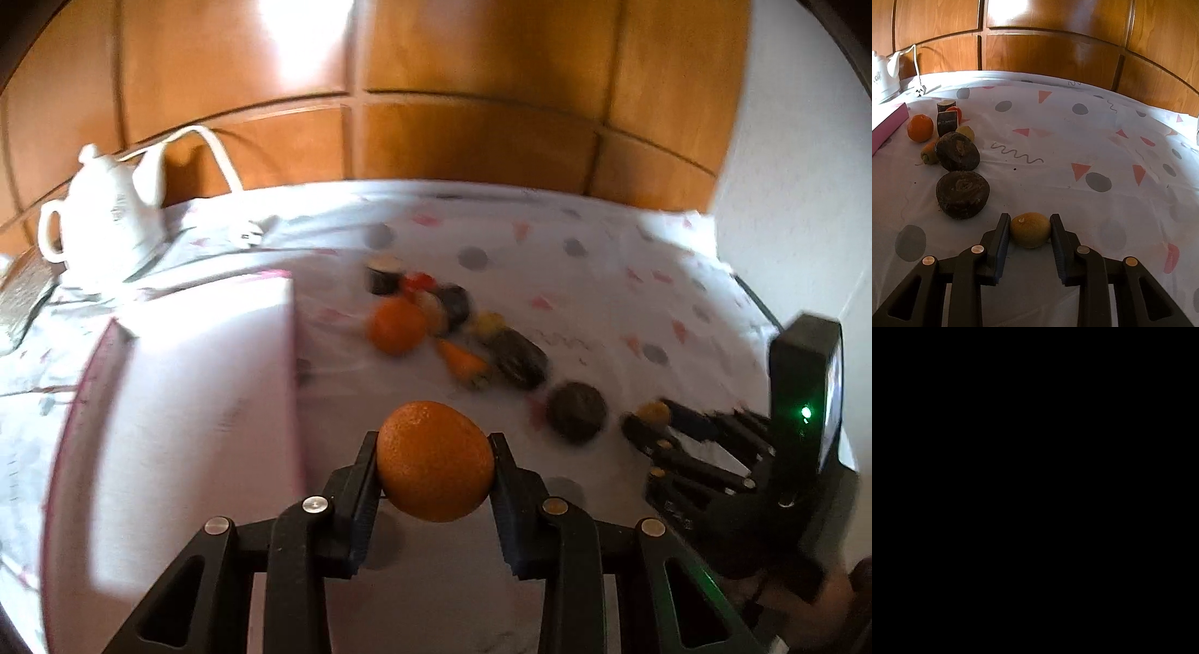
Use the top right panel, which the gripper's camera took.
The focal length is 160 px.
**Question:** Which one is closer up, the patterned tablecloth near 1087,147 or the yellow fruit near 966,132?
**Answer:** the yellow fruit

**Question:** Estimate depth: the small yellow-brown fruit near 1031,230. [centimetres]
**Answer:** 9.9 cm

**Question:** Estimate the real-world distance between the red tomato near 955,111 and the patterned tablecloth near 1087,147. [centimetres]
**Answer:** 18.1 cm

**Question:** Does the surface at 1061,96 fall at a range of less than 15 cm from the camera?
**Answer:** no

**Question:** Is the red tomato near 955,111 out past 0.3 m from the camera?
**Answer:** no

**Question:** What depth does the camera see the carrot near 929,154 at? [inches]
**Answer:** 5.8 in

